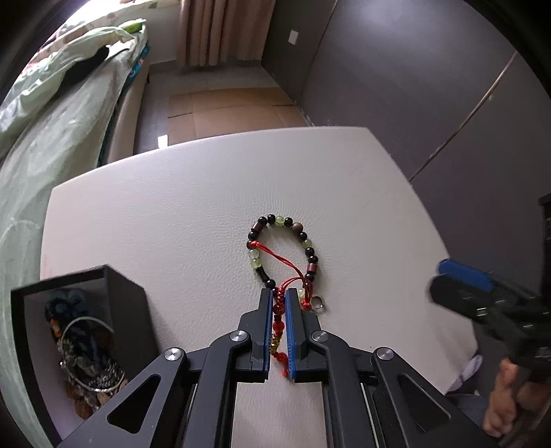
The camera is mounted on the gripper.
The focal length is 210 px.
How much distance separates the camera from the white table at pixel <193, 207>? Answer in centimetres. Answer: About 16.5 cm
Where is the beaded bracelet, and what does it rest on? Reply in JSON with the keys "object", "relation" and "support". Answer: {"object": "beaded bracelet", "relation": "on", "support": "white table"}
How far away does point <397, 94> sit from the point where this was shot? Answer in centimetres. Answer: About 46.7 cm
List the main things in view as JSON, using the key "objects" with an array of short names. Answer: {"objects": ["white table", "beaded bracelets", "black open container", "black gripper", "cardboard box", "person's hand", "pale green fabric"]}
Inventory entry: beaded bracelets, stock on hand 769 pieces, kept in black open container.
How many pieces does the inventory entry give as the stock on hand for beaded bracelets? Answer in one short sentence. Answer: The entry gives a stock on hand of 769 pieces.
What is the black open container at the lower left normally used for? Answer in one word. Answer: Storage
